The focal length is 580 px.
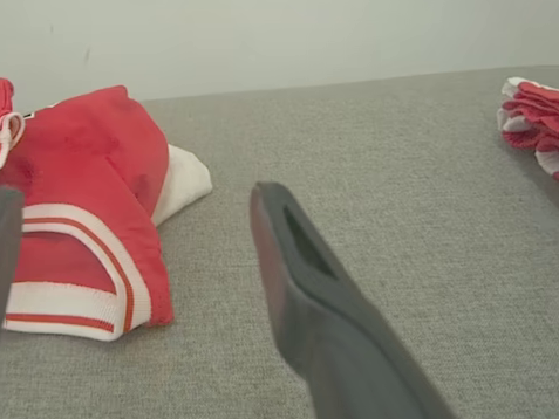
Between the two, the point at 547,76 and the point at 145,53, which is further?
the point at 145,53

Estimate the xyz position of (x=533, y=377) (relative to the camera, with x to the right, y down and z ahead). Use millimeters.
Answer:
(93, 63, 240)

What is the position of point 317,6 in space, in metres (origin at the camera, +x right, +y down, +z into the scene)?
(0.039, -0.219, 0.628)

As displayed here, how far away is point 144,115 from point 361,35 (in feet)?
1.339

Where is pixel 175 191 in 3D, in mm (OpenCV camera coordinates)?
(-56, -10, 310)

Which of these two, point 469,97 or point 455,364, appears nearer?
point 455,364

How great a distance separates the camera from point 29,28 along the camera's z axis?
593 mm

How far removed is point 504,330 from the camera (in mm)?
257

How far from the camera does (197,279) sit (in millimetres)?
272

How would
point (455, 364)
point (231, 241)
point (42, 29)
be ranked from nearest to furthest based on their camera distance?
point (455, 364) < point (231, 241) < point (42, 29)

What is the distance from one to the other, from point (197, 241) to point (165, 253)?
18 mm

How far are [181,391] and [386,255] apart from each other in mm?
121

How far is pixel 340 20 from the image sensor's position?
0.640 meters

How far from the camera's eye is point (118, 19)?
0.605 metres

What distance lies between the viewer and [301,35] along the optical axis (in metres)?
0.642

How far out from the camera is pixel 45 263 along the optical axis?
0.242 metres

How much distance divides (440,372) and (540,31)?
0.550m

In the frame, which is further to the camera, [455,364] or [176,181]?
[176,181]

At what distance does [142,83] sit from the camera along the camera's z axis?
64.2 centimetres

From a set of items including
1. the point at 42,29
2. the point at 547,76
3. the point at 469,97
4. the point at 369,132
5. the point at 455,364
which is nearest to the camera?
the point at 455,364

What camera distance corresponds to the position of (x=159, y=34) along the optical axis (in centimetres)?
61.9

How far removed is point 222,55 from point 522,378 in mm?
490

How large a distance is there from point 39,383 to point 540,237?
24.2 centimetres
